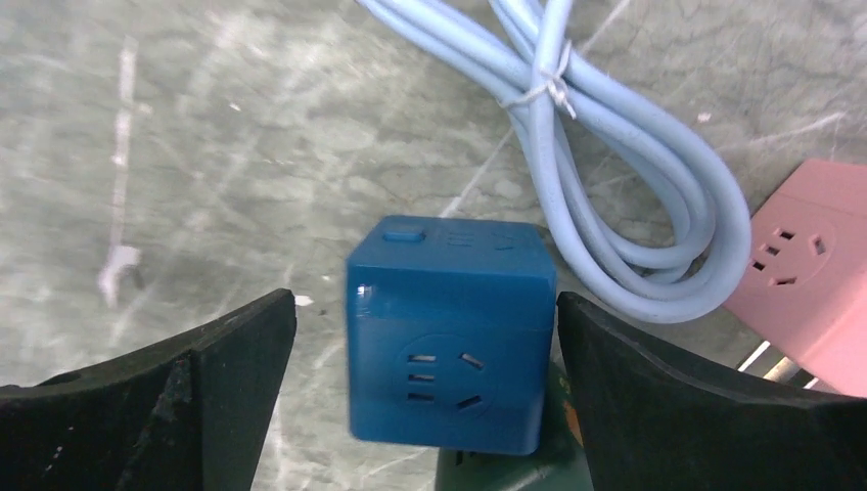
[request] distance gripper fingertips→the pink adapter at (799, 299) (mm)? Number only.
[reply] 111
